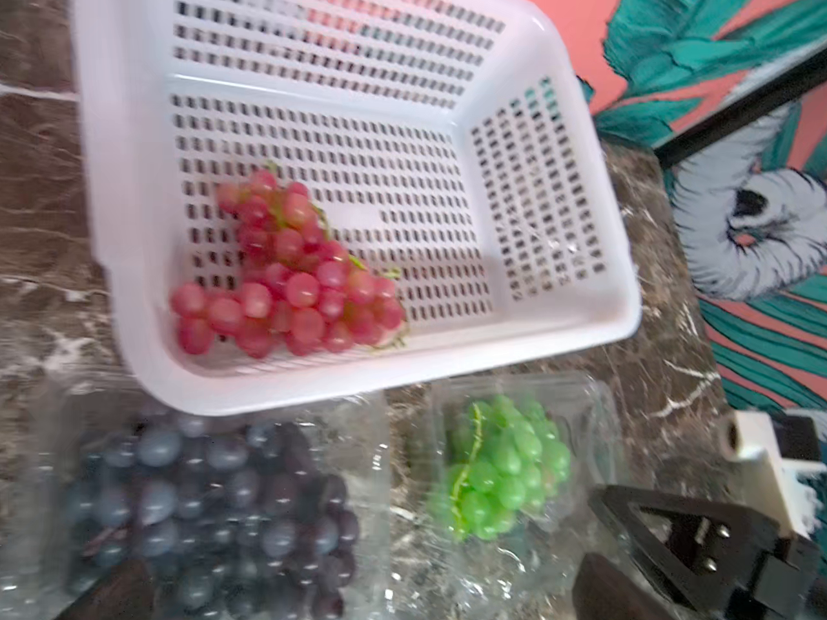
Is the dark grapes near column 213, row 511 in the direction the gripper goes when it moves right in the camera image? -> no
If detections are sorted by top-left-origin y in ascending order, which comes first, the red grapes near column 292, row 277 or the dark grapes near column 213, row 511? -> the red grapes
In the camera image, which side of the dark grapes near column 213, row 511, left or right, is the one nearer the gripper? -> right
